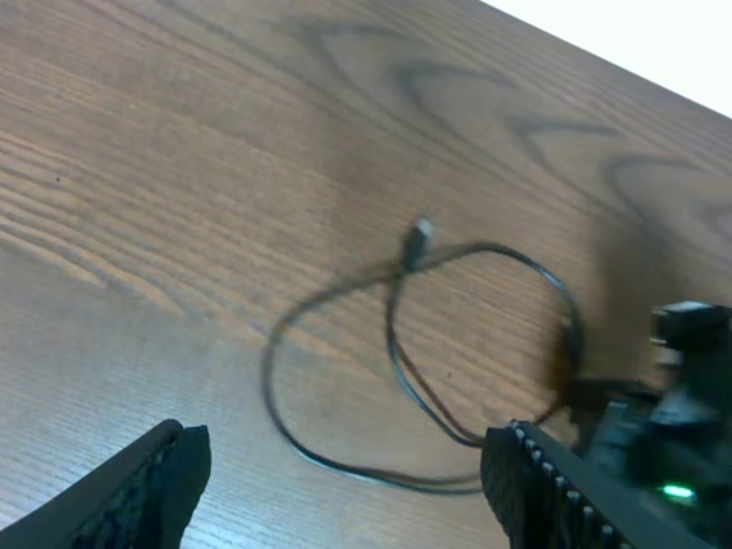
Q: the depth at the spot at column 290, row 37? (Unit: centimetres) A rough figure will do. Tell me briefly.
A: Roughly 41 centimeters.
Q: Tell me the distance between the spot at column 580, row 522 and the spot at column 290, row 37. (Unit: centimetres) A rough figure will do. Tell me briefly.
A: The distance is about 42 centimeters.
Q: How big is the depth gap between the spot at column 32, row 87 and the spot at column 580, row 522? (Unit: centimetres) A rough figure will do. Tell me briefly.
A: Roughly 30 centimeters.
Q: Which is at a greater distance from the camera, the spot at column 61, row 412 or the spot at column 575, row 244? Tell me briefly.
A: The spot at column 575, row 244 is more distant.
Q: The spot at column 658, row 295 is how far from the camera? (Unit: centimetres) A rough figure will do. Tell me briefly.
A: It's about 45 centimeters away.
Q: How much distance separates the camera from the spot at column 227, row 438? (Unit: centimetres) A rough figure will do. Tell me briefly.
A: The depth is 35 centimeters.
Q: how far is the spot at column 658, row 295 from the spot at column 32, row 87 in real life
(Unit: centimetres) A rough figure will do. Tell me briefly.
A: Straight line: 54 centimeters.
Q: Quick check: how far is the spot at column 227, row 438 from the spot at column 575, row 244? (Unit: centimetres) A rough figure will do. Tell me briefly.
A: Roughly 33 centimeters.
